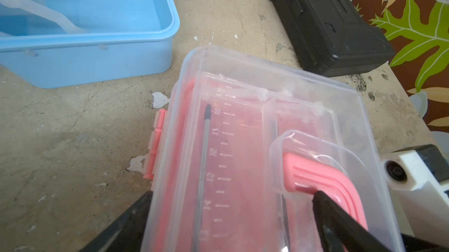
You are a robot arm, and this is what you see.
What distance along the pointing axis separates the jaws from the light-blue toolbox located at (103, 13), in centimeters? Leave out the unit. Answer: 19.3
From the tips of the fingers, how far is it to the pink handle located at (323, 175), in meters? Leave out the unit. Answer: 0.057
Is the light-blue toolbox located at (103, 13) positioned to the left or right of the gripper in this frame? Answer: left
